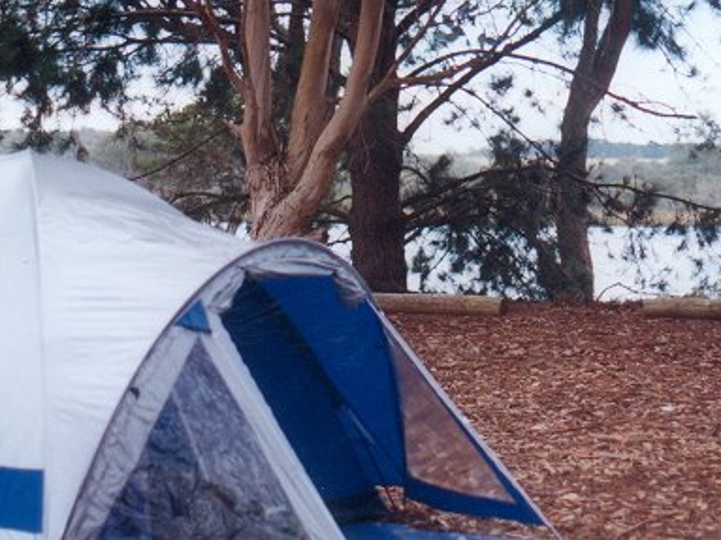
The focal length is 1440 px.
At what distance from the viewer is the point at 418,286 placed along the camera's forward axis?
47.1ft

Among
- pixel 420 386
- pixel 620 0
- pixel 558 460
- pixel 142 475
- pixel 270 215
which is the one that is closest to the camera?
pixel 142 475

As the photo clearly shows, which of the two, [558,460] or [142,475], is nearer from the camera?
[142,475]

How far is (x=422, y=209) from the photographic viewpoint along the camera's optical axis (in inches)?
557

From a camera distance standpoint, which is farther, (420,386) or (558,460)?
(558,460)

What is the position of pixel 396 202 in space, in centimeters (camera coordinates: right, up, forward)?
(35, 65, 1387)

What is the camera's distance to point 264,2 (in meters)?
11.0

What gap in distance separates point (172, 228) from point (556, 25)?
754 centimetres

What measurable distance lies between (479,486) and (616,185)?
7.66m

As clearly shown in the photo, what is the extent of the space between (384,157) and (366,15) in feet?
10.4

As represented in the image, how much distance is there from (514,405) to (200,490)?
14.1ft

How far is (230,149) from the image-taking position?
53.3ft

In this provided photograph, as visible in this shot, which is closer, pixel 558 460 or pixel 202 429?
pixel 202 429

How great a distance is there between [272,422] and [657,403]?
4.46m

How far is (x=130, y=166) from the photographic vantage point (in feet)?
53.6

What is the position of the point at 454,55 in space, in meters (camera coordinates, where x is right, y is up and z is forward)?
(0.84, 1.90, 12.72)

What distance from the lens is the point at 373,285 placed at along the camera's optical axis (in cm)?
1383

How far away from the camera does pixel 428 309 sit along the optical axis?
1130cm

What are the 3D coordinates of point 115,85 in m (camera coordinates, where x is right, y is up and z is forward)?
(-2.30, 1.74, 13.60)

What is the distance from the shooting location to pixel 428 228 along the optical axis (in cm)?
1427

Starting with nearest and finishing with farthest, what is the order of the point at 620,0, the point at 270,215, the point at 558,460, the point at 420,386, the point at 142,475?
the point at 142,475, the point at 420,386, the point at 558,460, the point at 270,215, the point at 620,0

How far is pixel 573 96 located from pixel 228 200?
141 inches

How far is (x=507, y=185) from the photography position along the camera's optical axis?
13828 millimetres
